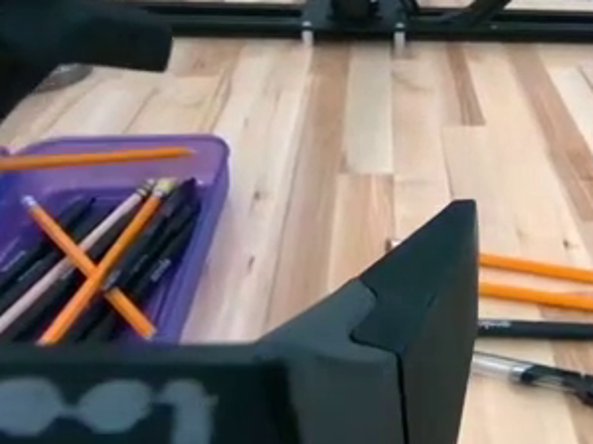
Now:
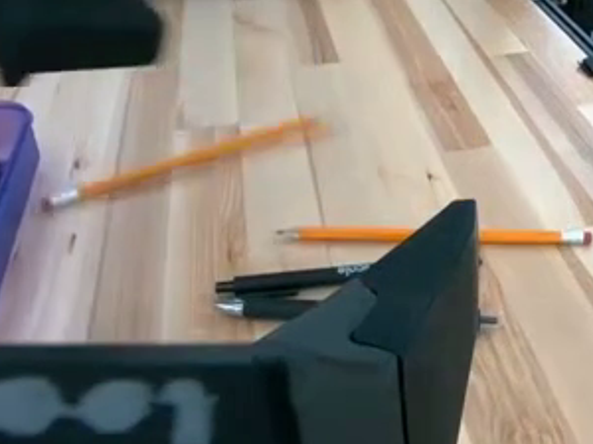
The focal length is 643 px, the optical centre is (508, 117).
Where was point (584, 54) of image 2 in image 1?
out of view
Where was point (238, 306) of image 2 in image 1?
hidden
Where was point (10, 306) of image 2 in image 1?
[202, 311]
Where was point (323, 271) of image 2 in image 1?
hidden
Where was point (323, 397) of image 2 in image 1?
on the gripper
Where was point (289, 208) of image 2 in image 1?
hidden
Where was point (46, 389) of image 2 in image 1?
on the gripper
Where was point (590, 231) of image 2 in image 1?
out of view
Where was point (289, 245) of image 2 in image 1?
hidden
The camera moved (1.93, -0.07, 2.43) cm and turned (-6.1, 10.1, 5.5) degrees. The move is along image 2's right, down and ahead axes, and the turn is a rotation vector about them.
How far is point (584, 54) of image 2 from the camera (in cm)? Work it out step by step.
Match in image 1: out of view, so can't triangulate
Depth by eye ~ 63.1 cm
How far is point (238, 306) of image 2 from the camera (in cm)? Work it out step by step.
Match in image 1: hidden, so can't triangulate
Depth by eye ~ 33.0 cm
